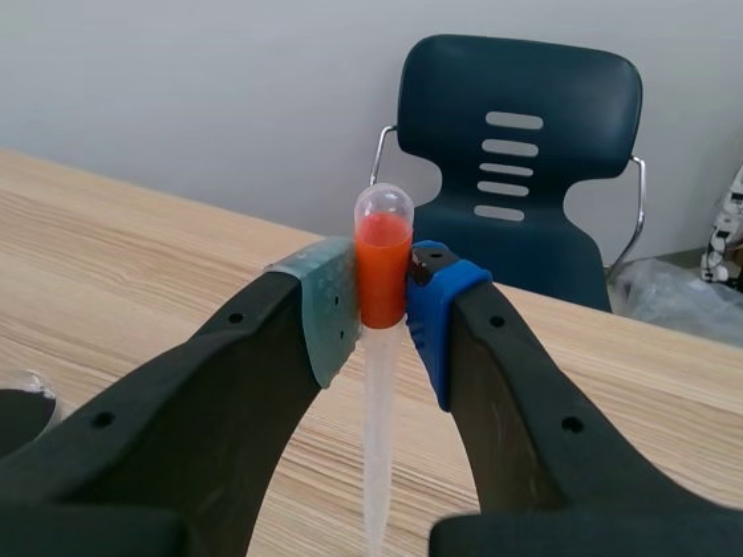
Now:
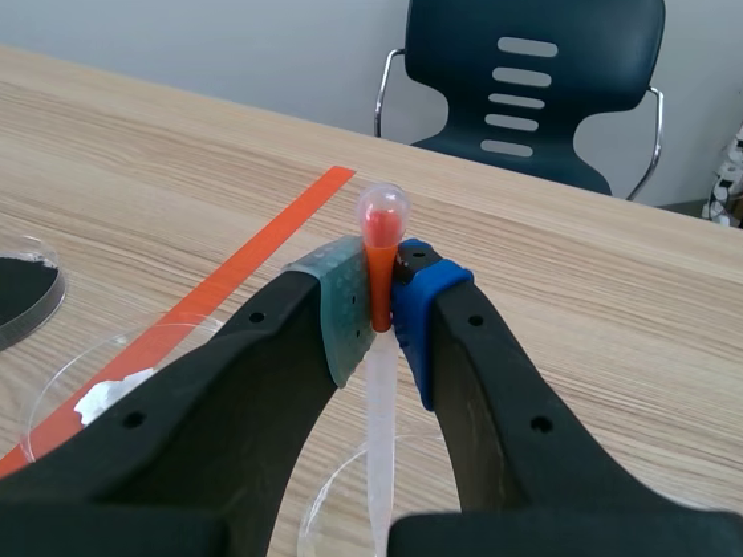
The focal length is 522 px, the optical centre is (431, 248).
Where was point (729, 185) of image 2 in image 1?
[726, 235]
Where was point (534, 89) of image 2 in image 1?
[522, 158]
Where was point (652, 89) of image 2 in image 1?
[634, 158]
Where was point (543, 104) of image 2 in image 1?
[532, 171]
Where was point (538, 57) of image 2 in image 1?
[524, 129]
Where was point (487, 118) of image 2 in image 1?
[479, 185]
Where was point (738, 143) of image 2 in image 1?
[732, 196]
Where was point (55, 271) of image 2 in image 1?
[53, 402]
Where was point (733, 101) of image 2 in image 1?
[724, 155]
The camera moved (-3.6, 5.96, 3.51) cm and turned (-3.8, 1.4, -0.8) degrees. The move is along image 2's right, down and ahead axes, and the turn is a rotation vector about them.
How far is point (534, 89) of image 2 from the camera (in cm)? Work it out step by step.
In image 1: (522, 158)
Lens distortion: small
Corrected for the turn = (522, 158) rotated by (3.8, -1.4, 0.8) degrees = (512, 124)
Parallax in y = 124 - 89 = 35 px
Pixels from centre = 124 - 248 = -124 px
Depth = (focal length × move down - pixels from centre × move ahead) / parallax = (522 × 5.96 - (-124) × 3.51) / 35 = (3111.12 - (-435.24)) / 35 = 3546.36 / 35 = 101.3 cm
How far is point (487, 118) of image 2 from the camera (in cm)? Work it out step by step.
In image 1: (479, 185)
Lens distortion: small
Corrected for the turn = (479, 185) rotated by (3.8, -1.4, 0.8) degrees = (468, 150)
Parallax in y = 150 - 118 = 32 px
Pixels from centre = 150 - 248 = -98 px
Depth = (focal length × move down - pixels from centre × move ahead) / parallax = (522 × 5.96 - (-98) × 3.51) / 32 = (3111.12 - (-343.98)) / 32 = 3455.1 / 32 = 108.0 cm
